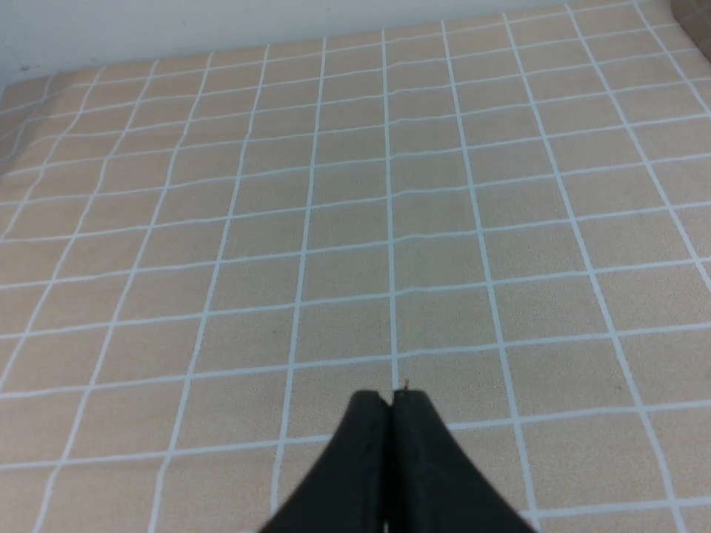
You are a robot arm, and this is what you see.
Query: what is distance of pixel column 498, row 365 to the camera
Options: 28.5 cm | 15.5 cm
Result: 28.5 cm
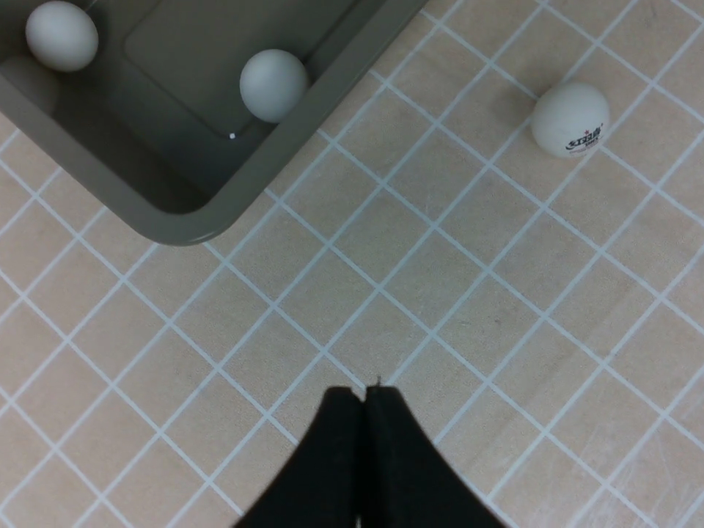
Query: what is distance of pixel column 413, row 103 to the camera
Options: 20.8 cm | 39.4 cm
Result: 39.4 cm
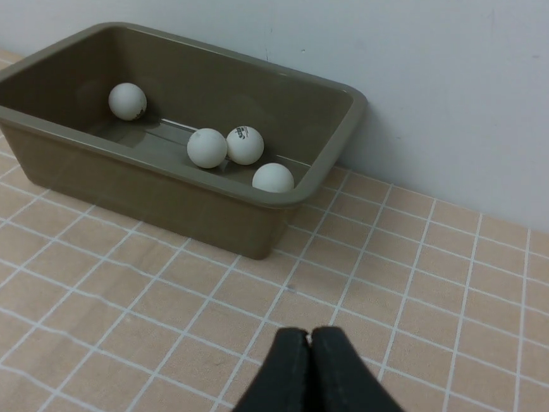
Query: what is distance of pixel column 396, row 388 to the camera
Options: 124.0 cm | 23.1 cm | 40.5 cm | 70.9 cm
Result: 40.5 cm
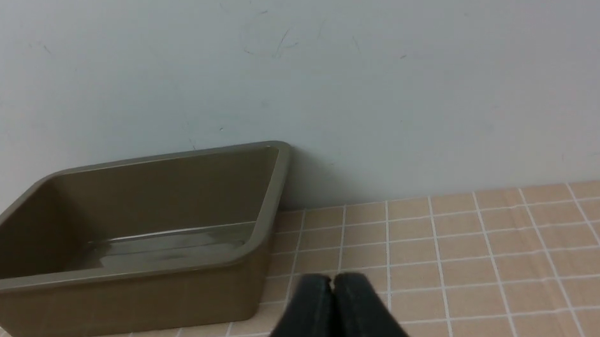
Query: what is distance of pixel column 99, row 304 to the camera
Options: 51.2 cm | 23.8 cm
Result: 51.2 cm
